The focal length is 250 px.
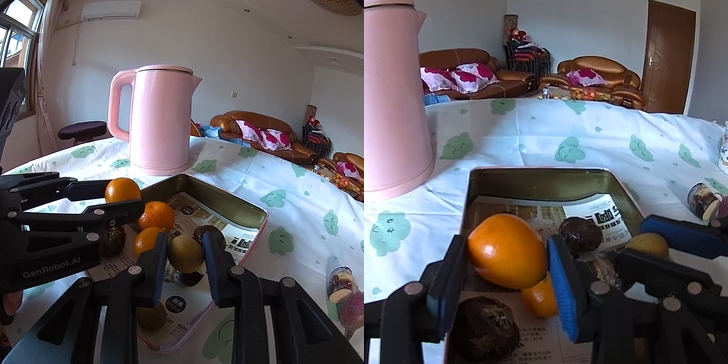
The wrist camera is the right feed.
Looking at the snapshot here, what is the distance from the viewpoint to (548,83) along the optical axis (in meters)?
3.31

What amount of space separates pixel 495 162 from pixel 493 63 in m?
3.58

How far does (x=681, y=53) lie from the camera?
3.31 metres

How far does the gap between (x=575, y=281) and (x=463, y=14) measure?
3882 millimetres

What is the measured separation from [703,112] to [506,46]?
3.36 meters

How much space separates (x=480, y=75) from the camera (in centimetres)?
269.1

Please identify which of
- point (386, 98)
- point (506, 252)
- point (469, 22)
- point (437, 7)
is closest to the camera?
point (506, 252)

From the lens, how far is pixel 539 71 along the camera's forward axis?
379.5 cm

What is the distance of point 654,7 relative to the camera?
3088mm

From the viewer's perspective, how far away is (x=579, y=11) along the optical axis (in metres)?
3.49

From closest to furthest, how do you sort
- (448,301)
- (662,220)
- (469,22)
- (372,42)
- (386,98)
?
1. (448,301)
2. (662,220)
3. (372,42)
4. (386,98)
5. (469,22)

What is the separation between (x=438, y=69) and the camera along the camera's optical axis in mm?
2377

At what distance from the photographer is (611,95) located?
310.6cm

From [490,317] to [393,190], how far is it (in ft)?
0.67

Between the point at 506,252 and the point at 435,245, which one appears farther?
the point at 435,245

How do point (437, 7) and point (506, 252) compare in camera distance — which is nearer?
point (506, 252)

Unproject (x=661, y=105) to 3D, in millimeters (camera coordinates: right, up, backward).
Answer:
(2086, 1312, -3859)

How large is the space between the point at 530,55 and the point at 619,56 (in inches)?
60.29

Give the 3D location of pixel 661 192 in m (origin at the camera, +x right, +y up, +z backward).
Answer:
(0.164, -0.014, -0.323)

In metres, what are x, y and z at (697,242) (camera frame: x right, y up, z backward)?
(0.089, -0.034, -0.120)

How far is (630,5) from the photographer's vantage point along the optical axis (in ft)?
10.49

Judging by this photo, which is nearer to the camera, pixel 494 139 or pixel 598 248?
pixel 598 248

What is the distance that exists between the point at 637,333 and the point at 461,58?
333.7 centimetres
